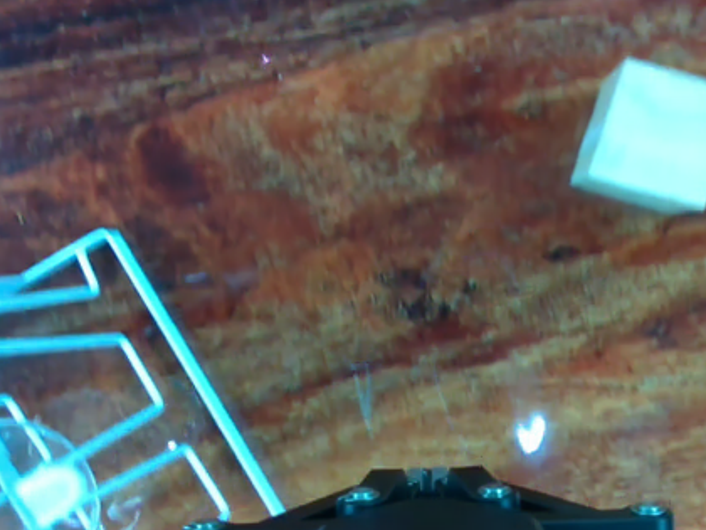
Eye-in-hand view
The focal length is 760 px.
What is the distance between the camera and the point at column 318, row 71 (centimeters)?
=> 44.2 centimeters
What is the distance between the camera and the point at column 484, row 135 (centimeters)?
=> 42.9 centimeters
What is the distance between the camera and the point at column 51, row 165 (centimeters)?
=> 46.6 centimeters
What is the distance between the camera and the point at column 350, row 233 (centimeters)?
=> 44.3 centimeters
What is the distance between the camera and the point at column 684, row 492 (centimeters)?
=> 41.9 centimeters
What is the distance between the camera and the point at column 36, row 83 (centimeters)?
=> 46.6 centimeters
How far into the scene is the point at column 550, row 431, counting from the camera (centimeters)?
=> 43.0 centimeters
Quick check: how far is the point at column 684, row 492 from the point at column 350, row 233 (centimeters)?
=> 24.5 centimeters
